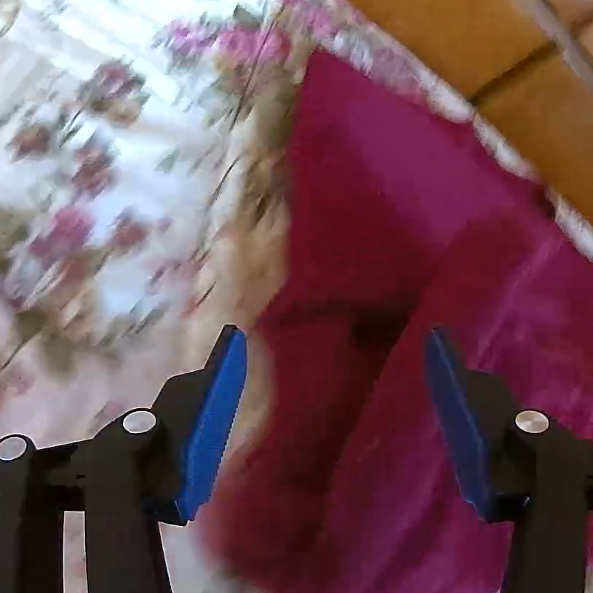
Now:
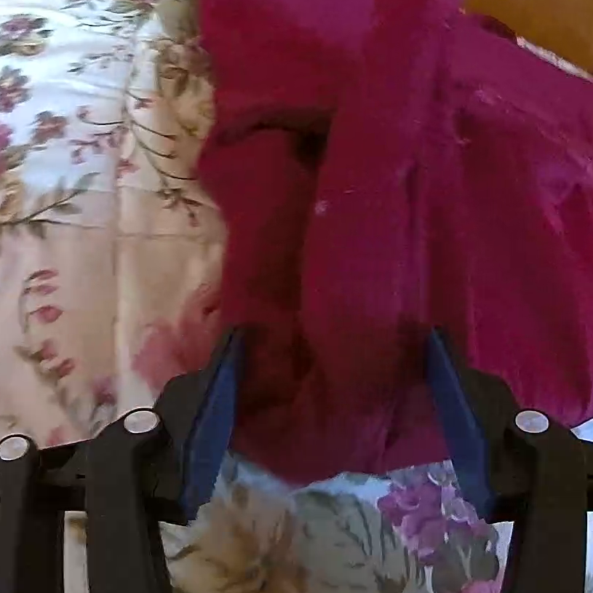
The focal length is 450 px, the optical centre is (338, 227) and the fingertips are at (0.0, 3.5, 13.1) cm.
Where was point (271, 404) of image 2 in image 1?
[284, 544]
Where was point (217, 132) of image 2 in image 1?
[287, 302]
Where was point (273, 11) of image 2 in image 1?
[364, 160]
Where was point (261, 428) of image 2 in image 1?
[270, 560]
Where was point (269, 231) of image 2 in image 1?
[316, 425]
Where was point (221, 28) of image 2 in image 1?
[314, 164]
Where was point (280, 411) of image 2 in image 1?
[289, 552]
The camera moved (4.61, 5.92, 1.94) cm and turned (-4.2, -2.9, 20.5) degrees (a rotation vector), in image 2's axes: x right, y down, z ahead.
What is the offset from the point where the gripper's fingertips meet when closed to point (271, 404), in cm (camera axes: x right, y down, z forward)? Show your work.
In image 1: (284, 544)
Lens distortion: too large to triangulate
Depth ≈ 11.4 cm
Right of the camera ≈ -1.8 cm
Down from the camera ≈ 4.8 cm
Offset = (right, down, depth) − fingertips = (-1.8, 4.8, 11.4) − (0.0, 3.5, 13.1) = (-1.8, 1.3, -1.7) cm
Is that point where the fingertips would close? yes
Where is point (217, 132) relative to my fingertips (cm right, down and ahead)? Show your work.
In image 1: (287, 302)
Lens distortion: small
With the camera's turn undone = (287, 302) rotated by (4.2, 2.9, -20.5) degrees = (333, 278)
Disparity in y = 278 − 132 = 146 px
Pixels from centre = 278 − 227 = 51 px
Depth = (focal length × move down − pixels from centre × move ahead) / disparity = (450 × 5.92 − 51 × 1.94) / 146 = (2664 − 98.94) / 146 = 2565.06 / 146 = 17.6 cm
Right of the camera ≈ -4.9 cm
Down from the camera ≈ -3.8 cm
Offset = (right, down, depth) − fingertips = (-4.9, -3.8, 17.6) − (0.0, 3.5, 13.1) = (-4.9, -7.3, 4.5) cm
Is that point where the fingertips would close? no
